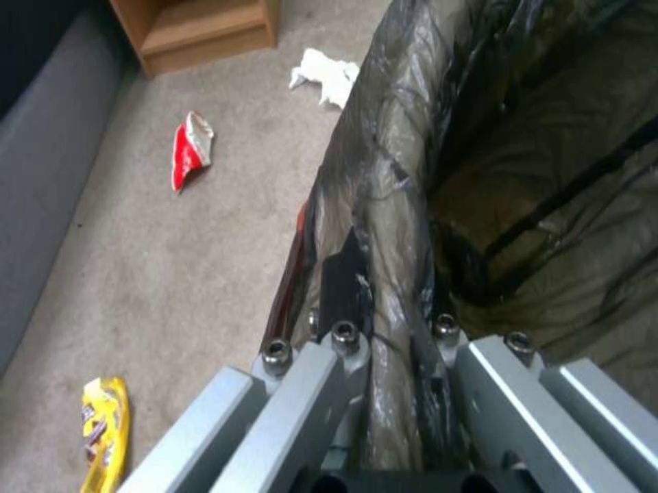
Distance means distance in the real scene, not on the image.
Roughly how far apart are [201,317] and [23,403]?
1.043 ft

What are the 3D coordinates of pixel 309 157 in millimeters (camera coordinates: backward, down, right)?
(-742, -157, -41)

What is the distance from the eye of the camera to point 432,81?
4.75 inches

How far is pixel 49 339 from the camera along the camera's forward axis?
63.6cm

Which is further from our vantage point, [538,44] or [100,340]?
[100,340]

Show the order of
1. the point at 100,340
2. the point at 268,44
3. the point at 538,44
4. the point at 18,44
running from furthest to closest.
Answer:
the point at 268,44
the point at 18,44
the point at 100,340
the point at 538,44

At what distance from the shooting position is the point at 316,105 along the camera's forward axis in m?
0.82

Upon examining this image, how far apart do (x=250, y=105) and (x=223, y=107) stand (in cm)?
7.7

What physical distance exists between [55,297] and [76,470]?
302 millimetres

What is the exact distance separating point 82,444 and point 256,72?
74.8cm

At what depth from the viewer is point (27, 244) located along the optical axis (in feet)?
2.18

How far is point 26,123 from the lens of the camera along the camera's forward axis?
26.56 inches

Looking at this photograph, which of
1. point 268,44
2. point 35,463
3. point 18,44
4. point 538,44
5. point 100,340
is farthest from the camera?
point 268,44

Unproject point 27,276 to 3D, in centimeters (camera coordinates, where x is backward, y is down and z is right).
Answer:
(-66.2, 3.4, -59.2)

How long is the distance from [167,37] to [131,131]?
0.24 meters

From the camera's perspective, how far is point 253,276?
2.036 ft

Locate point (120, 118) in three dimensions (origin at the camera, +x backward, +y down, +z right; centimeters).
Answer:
(-94.8, -28.5, -58.3)

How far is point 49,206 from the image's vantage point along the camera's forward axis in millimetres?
721

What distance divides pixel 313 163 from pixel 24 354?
61.4 centimetres

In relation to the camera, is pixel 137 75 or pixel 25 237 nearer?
pixel 25 237

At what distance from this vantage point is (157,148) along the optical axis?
2.802 feet

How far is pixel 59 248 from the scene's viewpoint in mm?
743

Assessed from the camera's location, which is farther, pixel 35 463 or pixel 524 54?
pixel 35 463
